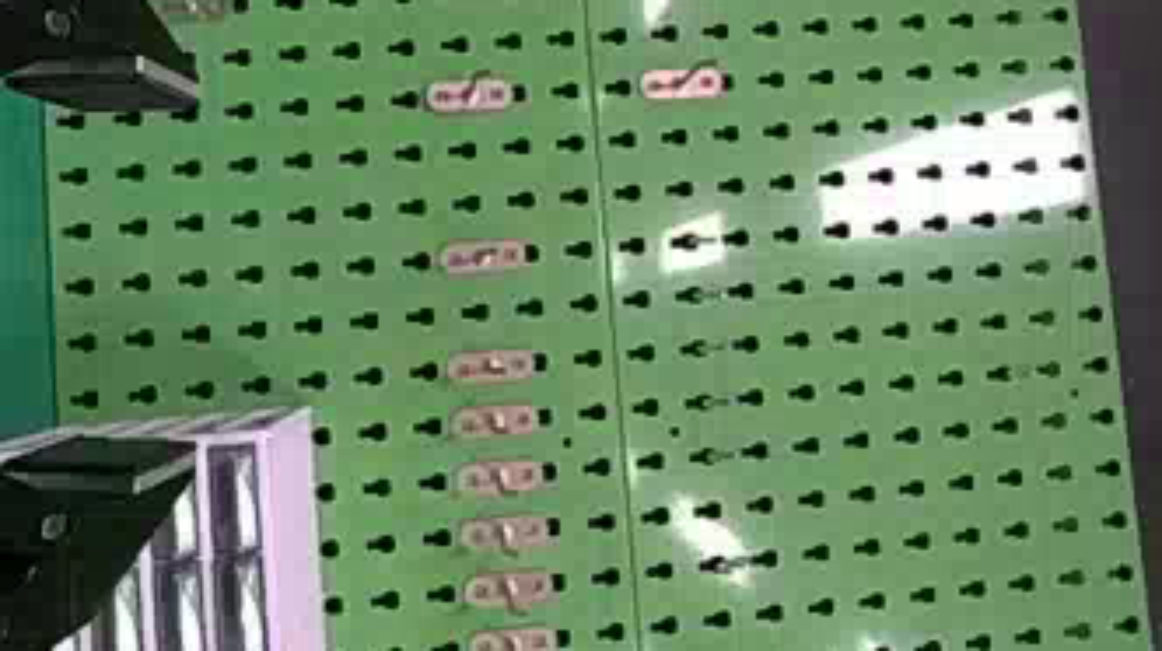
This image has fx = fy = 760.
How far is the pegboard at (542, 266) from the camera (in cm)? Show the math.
Physical size ≈ 98.5 cm
Edges: (57, 266), (1104, 266)
Size in pixels = 1104 − 57 = 1047 px
Depth = focal length × physical size / size in pixels = 760 × 98.5 / 1047 = 71.5 cm
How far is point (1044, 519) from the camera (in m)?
0.712
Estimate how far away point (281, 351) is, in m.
0.671
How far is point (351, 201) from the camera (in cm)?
68.2
